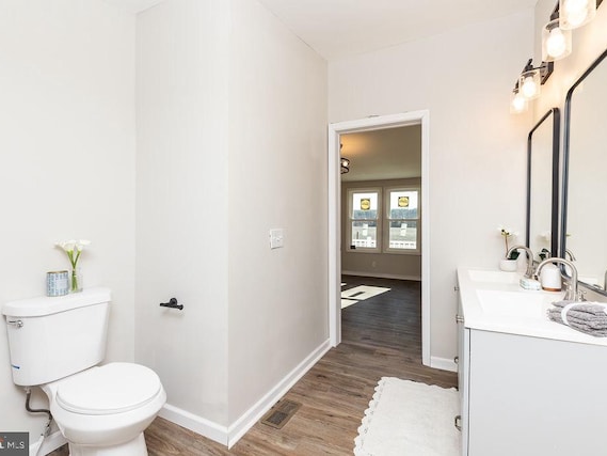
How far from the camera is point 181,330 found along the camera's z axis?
6.16 ft

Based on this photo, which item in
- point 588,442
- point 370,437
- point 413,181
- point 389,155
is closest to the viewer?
point 588,442

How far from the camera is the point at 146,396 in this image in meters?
1.38

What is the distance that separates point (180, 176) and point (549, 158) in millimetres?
2081

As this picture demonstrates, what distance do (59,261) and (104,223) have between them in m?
0.30

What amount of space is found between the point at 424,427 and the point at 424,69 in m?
2.50

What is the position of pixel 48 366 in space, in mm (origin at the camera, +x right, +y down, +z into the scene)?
(-1176, 639, 1496)

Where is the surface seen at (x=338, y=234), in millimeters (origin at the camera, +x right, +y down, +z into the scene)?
(330, 60, 3113)

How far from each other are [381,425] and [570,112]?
191 cm

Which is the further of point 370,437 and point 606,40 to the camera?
point 370,437

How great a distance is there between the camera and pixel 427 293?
265 centimetres

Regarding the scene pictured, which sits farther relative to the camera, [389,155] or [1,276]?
[389,155]

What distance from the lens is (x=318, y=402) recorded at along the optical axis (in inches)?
85.0

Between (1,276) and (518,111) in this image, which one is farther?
(518,111)

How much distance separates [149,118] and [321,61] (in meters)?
1.59

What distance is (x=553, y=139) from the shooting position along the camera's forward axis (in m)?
1.80

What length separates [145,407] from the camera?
1.34m

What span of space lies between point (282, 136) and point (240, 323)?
4.10 feet

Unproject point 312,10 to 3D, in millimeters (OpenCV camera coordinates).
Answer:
(54, -1419, 2152)

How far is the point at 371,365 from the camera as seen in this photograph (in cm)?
269

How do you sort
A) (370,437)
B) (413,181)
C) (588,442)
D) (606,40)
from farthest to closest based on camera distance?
(413,181) → (370,437) → (606,40) → (588,442)

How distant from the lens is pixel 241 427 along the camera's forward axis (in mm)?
1831

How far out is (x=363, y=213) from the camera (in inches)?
307
